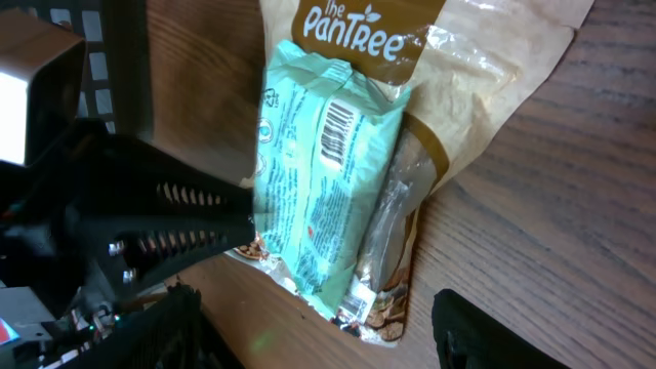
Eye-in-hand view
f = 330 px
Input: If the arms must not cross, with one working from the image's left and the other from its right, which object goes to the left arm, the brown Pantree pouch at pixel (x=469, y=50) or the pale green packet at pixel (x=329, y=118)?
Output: the pale green packet
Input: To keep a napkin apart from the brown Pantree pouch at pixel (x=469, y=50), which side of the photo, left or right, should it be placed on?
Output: left
